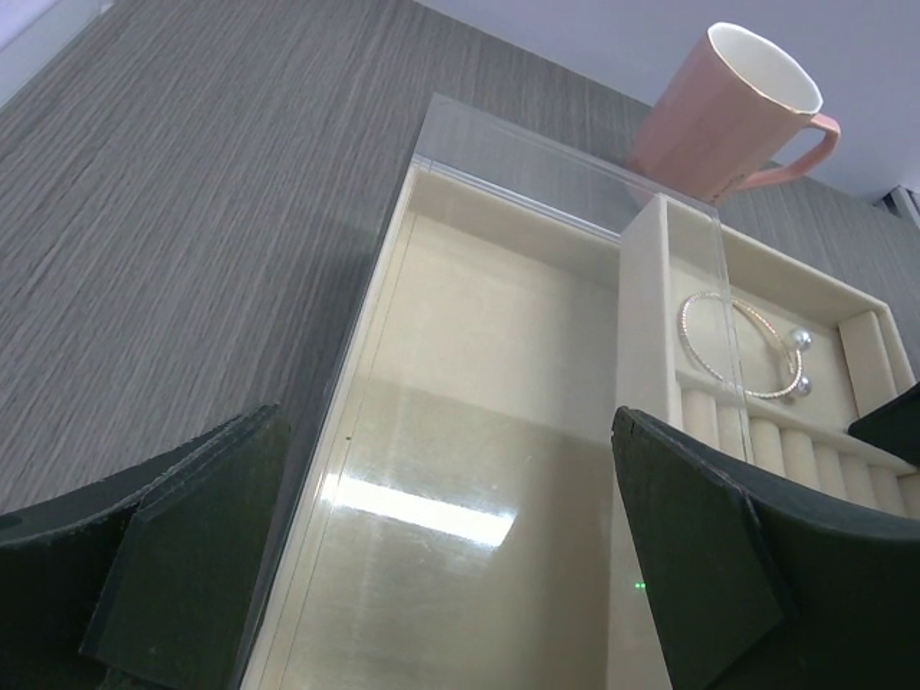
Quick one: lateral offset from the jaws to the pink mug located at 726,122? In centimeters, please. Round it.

It's 16 centimeters to the right.

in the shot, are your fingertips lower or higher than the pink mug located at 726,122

The fingertips are lower in the shot.

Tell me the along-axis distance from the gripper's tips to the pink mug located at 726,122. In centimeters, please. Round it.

Roughly 23 centimeters.

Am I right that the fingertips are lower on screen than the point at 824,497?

No.

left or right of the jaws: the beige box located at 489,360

Hmm, right.

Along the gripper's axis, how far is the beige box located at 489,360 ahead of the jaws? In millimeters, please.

About 67 millimeters, forward only.

